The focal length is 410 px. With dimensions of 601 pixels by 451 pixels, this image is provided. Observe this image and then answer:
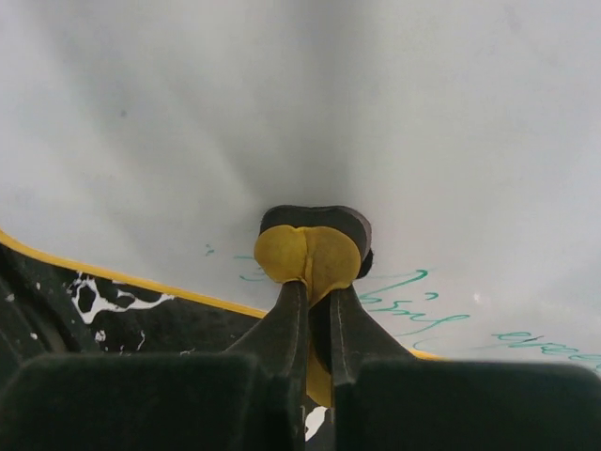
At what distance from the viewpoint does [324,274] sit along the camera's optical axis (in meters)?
0.13

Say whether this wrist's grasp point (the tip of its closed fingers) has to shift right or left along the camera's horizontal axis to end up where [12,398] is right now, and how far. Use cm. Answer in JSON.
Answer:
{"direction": "left", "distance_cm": 2.5}

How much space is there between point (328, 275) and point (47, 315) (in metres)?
0.20

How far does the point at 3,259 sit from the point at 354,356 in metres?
0.24

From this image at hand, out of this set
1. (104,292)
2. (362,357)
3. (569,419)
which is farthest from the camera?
(104,292)

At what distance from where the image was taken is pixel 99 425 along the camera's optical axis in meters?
0.03

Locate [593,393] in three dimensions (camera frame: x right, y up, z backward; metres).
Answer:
(0.024, -0.014, -0.031)

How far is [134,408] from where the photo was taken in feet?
0.11

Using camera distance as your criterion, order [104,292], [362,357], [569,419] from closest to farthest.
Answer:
1. [569,419]
2. [362,357]
3. [104,292]

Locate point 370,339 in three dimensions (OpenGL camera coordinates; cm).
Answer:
(1.5, -2.4, -8.6)

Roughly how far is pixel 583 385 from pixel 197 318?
0.23 meters

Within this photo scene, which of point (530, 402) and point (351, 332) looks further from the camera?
point (351, 332)

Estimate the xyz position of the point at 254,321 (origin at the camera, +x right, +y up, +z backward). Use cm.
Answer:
(-2.7, -5.7, -24.5)

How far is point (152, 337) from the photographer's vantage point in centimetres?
24.8

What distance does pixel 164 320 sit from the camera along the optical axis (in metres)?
0.24

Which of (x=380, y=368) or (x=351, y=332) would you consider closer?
(x=380, y=368)

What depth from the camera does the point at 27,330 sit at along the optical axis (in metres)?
0.25

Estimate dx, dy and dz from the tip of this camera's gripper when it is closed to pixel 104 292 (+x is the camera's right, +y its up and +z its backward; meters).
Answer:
(-0.114, -0.019, -0.090)

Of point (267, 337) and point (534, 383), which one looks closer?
point (534, 383)

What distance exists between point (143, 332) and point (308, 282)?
159 mm

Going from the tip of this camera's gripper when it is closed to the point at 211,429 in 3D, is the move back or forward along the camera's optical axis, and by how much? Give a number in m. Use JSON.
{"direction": "back", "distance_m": 0.118}

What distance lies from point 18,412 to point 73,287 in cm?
23.2

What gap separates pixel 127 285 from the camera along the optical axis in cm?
23.7

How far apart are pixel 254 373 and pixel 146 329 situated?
22.9 cm

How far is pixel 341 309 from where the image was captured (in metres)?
0.11

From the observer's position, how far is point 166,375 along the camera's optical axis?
0.03m

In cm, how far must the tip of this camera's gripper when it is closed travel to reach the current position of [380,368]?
11.6
